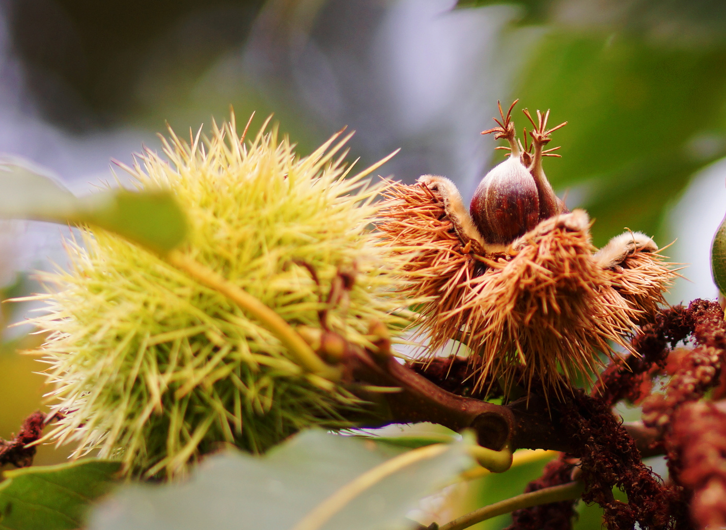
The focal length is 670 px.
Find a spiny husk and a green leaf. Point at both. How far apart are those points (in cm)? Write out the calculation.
Spiny husk: pixel (186, 331), depth ≈ 10.7 cm
Green leaf: pixel (136, 217), depth ≈ 9.3 cm
Offset in the image plane ≈ 1.8 cm
Depth offset = 10.7 − 9.3 = 1.4 cm
Distance = √(offset in the image plane² + depth offset²) = √(1.8² + 1.4²) = 2.3 cm
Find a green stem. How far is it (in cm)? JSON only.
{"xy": [256, 312], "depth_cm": 10.0}
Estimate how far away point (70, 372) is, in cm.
12.1
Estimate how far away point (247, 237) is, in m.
0.113
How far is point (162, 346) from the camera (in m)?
0.110
